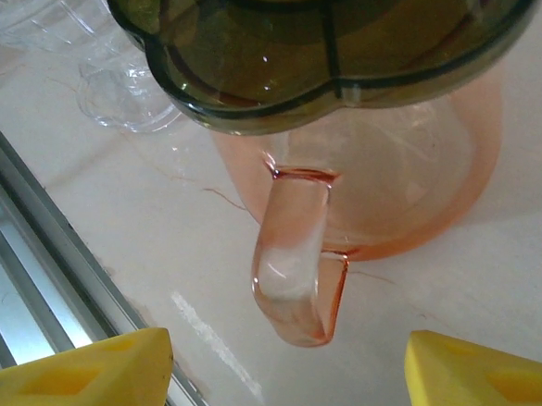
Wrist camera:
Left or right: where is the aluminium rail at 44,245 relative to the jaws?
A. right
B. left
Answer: B. left
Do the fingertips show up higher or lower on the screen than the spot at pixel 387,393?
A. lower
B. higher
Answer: B. higher
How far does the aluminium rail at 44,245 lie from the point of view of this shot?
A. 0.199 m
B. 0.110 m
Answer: A. 0.199 m
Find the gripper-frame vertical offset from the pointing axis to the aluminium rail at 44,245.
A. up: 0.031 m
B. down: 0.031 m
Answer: B. down: 0.031 m
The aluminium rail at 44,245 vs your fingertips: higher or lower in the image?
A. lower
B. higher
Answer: B. higher
